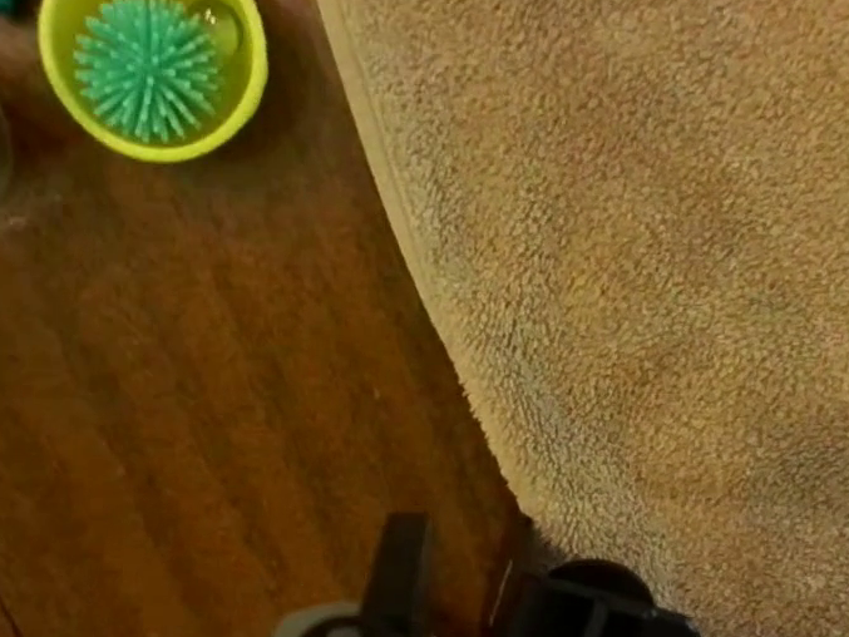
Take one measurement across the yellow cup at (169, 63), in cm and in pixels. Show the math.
True size ≈ 6.0 cm
Edge pixels: (42, 63), (268, 63)
Size in pixels = 268 − 42 = 226 px
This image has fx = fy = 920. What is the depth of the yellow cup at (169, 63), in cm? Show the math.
Depth = focal length × true size / size in pixels = 920 × 6.0 / 226 = 24.4 cm
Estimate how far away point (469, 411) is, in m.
0.31
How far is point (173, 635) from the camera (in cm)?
32.3
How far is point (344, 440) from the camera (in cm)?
30.7
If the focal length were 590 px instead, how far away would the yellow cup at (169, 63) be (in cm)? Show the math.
Depth = focal length × true size / size in pixels = 590 × 6.0 / 226 = 15.7 cm
